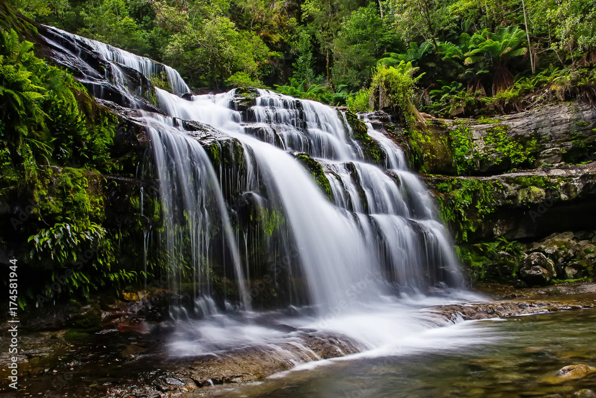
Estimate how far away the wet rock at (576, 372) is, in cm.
313.9
